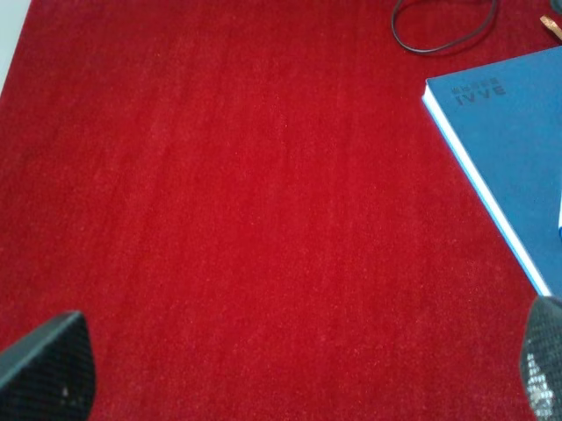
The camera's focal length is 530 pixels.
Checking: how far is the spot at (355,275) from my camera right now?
371 millimetres or so.
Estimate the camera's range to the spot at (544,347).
About 108 millimetres.
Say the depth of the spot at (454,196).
It's roughly 399 millimetres from the lens.
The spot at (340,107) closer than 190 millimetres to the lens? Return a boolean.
False
